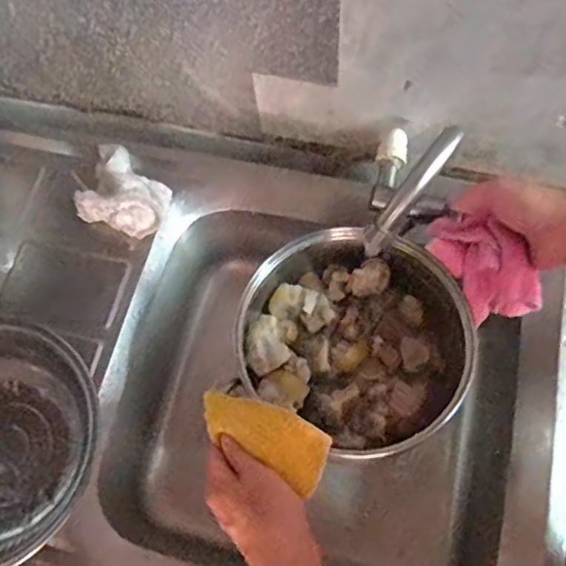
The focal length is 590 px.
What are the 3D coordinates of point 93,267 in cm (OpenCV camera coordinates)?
(-22.8, -1.9, 71.3)

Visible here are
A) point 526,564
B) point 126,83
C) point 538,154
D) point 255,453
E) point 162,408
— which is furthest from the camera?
point 162,408

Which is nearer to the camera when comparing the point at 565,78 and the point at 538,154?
the point at 565,78

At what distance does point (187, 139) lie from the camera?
0.786 m

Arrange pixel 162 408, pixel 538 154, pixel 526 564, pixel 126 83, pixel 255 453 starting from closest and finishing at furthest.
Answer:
1. pixel 255 453
2. pixel 526 564
3. pixel 538 154
4. pixel 126 83
5. pixel 162 408

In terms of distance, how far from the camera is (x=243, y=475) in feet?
1.513

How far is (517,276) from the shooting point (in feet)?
1.723

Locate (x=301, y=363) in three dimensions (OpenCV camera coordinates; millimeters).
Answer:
(19, 85, 625)

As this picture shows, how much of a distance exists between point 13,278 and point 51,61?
26.1 cm

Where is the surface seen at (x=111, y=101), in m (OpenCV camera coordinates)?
(-0.218, -0.230, 0.753)

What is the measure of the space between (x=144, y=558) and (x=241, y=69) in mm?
521

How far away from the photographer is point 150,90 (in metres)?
0.708

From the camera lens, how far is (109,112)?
77.1cm

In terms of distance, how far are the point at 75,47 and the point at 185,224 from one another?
0.765 ft

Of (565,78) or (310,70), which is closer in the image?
(565,78)

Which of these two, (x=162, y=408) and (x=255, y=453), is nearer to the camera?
(x=255, y=453)

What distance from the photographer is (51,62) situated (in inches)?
27.80

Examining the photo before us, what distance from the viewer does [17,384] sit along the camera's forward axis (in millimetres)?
639

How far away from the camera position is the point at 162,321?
805 millimetres

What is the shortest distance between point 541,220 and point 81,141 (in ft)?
1.910

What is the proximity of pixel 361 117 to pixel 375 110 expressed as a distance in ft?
0.070

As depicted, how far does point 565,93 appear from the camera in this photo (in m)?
0.548

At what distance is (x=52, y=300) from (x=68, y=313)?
26 millimetres
